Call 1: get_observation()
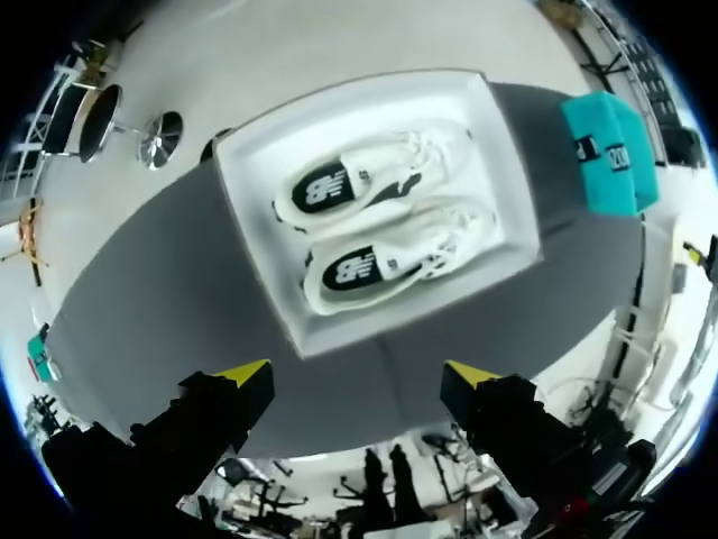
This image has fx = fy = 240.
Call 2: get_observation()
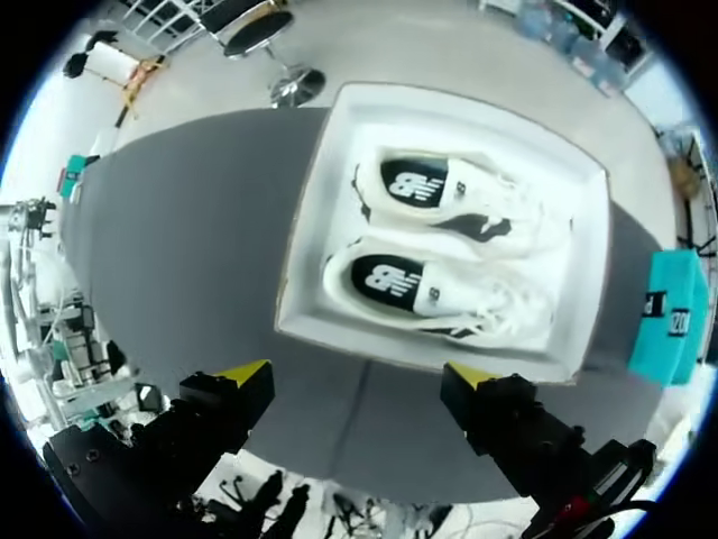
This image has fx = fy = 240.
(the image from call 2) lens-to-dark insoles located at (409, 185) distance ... 0.260 m
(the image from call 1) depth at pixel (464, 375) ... 0.087 m
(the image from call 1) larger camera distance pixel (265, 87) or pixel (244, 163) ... Pixel (265, 87)
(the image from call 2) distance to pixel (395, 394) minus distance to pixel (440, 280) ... 0.101 m
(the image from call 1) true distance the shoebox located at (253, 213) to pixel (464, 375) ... 0.301 m
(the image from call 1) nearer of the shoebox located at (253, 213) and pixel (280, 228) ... The shoebox located at (253, 213)
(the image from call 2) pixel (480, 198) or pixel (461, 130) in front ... Pixel (480, 198)
